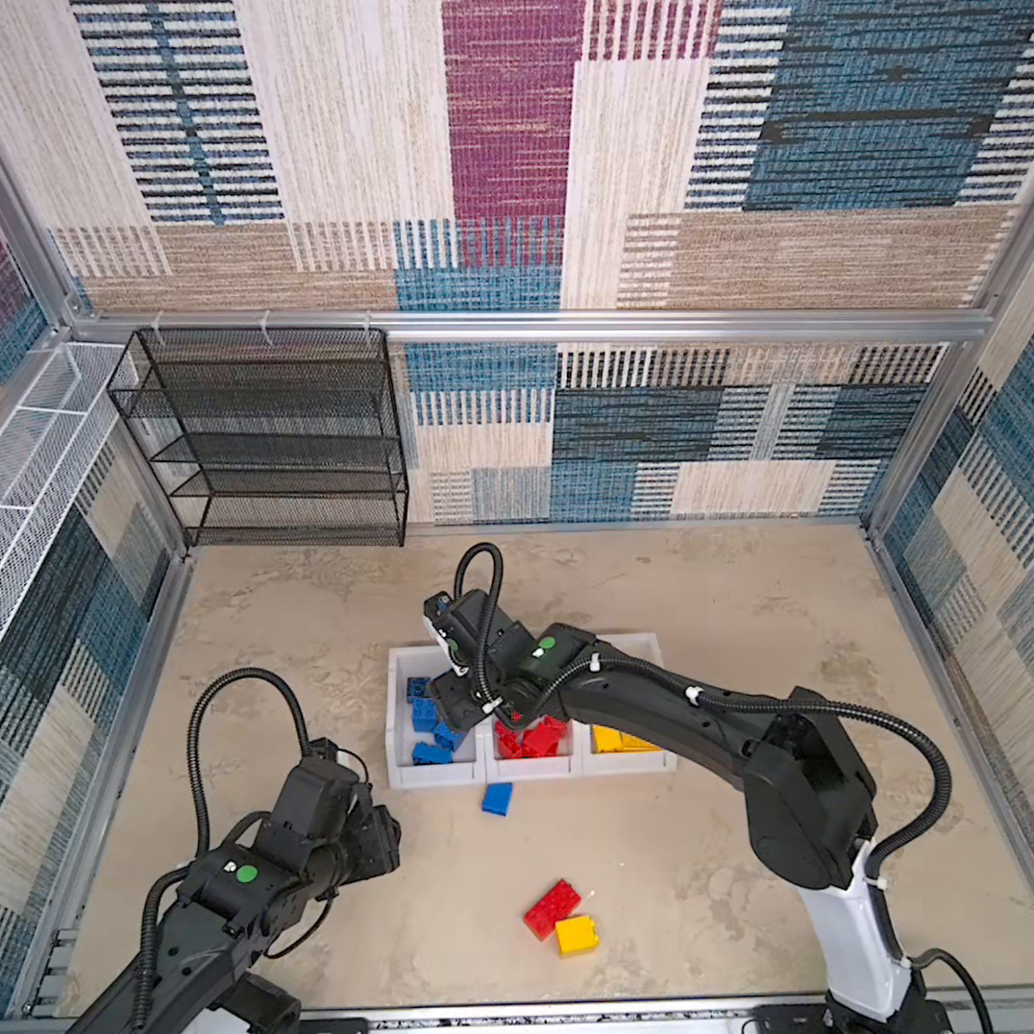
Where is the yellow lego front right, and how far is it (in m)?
(578, 933), 0.806 m
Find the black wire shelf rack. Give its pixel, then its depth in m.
(257, 435), 1.114 m
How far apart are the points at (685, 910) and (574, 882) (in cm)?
13.1
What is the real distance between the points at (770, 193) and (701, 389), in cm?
27.8
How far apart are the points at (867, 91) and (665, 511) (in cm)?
63.4
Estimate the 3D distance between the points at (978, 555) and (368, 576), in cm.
89.1
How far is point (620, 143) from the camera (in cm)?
80.3
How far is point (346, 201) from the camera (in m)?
0.843
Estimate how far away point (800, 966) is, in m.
0.806
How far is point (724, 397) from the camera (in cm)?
108.9
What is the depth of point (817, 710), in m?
0.537
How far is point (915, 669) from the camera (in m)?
1.054
